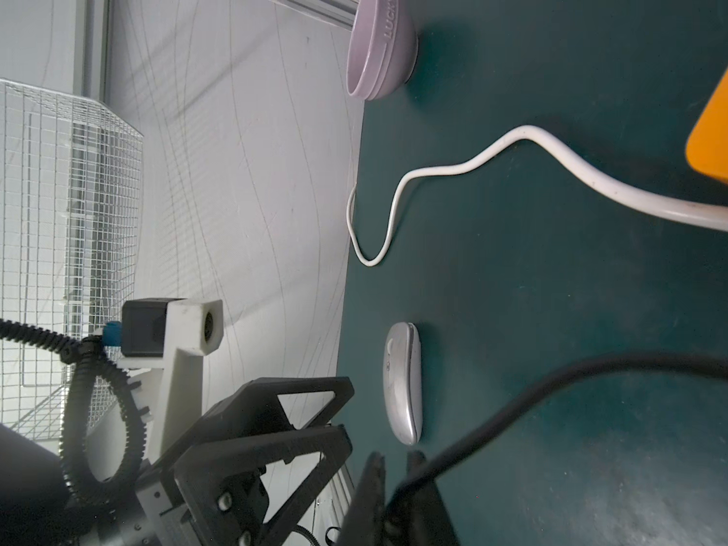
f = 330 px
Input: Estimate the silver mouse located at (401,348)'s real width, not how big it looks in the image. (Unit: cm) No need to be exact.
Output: about 4 cm
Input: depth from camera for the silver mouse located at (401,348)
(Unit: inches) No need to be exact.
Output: about 13 in
